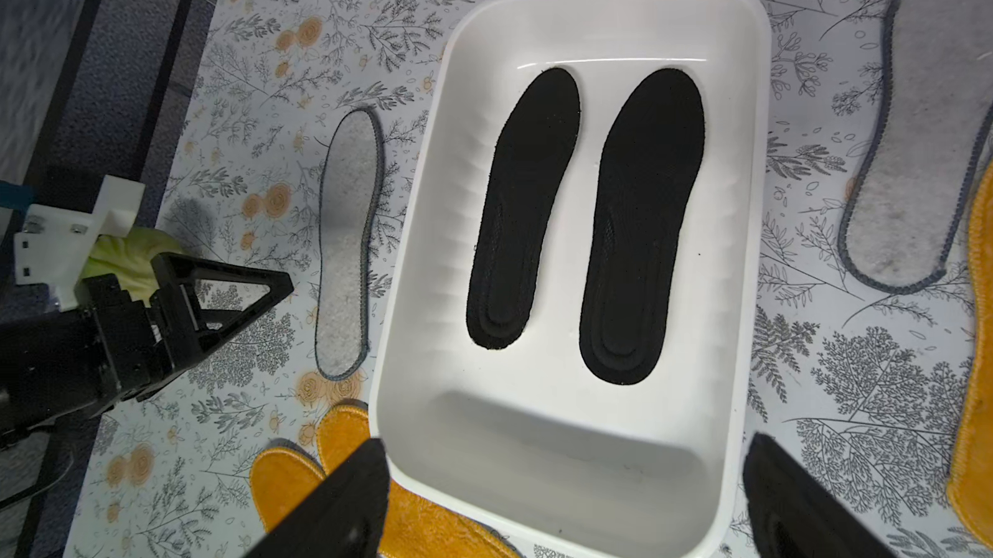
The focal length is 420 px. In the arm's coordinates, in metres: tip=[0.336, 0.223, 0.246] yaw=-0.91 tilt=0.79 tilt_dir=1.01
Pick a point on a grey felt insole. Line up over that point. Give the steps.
Grey felt insole: pixel (943, 105)
Where the gripper would land: (664, 383)
Gap right in the image ~ 0.196 m
Gap up in the image ~ 0.173 m
Image right, in the arm's axes = (cos(yaw), sin(yaw)) = (cos(-0.91), sin(-0.91)) = (0.614, -0.790)
Image up, in the arm's axes = (-sin(yaw), cos(yaw)) = (0.790, 0.614)
Move = gap right * image right + gap up * image up = 0.196 * (0.614, -0.790) + 0.173 * (0.790, 0.614) = (0.257, -0.049) m
New position = tip + move = (0.336, 0.223) + (0.257, -0.049) = (0.593, 0.174) m
Length of the move = sqrt(0.257**2 + (-0.049)**2) = 0.262 m
Lined up already (within 0.02 m)? 0.262 >= 0.02, so no
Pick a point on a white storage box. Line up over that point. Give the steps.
White storage box: pixel (753, 233)
Where the gripper would land: (664, 383)
Gap right in the image ~ 0.062 m
Gap up in the image ~ 0.083 m
Image right, in the arm's axes = (cos(yaw), sin(yaw)) = (cos(-0.91), sin(-0.91)) = (0.614, -0.790)
Image up, in the arm's axes = (-sin(yaw), cos(yaw)) = (0.790, 0.614)
Move = gap right * image right + gap up * image up = 0.062 * (0.614, -0.790) + 0.083 * (0.790, 0.614) = (0.104, 0.002) m
New position = tip + move = (0.336, 0.223) + (0.104, 0.002) = (0.440, 0.225) m
Length of the move = sqrt(0.104**2 + 0.002**2) = 0.104 m
Lined up already (within 0.02 m)? 0.104 >= 0.02, so no
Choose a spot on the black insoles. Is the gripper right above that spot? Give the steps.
Black insoles: pixel (529, 209)
Where the gripper would land: (664, 383)
Gap right in the image ~ -0.102 m
Gap up in the image ~ 0.128 m
Image right, in the arm's axes = (cos(yaw), sin(yaw)) = (cos(-0.91), sin(-0.91)) = (0.614, -0.790)
Image up, in the arm's axes = (-sin(yaw), cos(yaw)) = (0.790, 0.614)
Move = gap right * image right + gap up * image up = -0.102 * (0.614, -0.790) + 0.128 * (0.790, 0.614) = (0.038, 0.159) m
New position = tip + move = (0.336, 0.223) + (0.038, 0.159) = (0.374, 0.382) m
Length of the move = sqrt(0.038**2 + 0.159**2) = 0.163 m
Lined up (within 0.02 m)? 0.163 >= 0.02, so no
